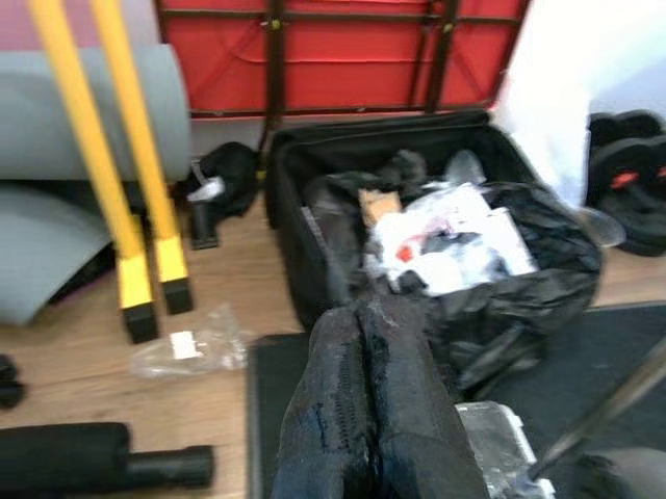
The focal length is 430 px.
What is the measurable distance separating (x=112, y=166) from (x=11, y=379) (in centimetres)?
36.8

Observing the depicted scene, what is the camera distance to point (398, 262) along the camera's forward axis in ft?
2.34

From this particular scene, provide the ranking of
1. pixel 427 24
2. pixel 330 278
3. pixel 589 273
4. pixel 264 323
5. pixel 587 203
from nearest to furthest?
pixel 330 278 < pixel 589 273 < pixel 264 323 < pixel 427 24 < pixel 587 203

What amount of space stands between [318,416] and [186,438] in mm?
668

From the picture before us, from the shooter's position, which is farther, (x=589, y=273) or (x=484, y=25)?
(x=484, y=25)

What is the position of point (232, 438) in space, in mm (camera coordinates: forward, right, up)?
(640, -167, -290)

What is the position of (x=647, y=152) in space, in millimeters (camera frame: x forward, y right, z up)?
(1103, 799, 252)

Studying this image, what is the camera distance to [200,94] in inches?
37.32

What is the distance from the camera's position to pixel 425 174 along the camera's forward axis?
0.85m

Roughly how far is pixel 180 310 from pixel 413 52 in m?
0.80

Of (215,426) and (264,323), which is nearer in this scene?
(215,426)

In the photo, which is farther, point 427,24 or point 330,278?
point 427,24

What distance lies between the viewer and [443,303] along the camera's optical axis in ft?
2.10

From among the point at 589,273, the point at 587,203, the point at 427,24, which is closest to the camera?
the point at 589,273

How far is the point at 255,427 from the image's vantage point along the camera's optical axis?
65.5cm

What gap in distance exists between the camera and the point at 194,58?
2.951 ft

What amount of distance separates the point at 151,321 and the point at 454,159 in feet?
2.24

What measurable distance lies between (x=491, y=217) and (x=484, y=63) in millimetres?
535

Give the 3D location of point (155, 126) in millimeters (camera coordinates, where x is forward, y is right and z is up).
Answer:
(779, -347, 228)

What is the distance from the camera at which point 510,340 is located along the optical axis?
0.66 meters

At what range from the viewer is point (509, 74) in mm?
1165

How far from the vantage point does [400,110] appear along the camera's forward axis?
1.10 m

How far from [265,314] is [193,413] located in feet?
0.74
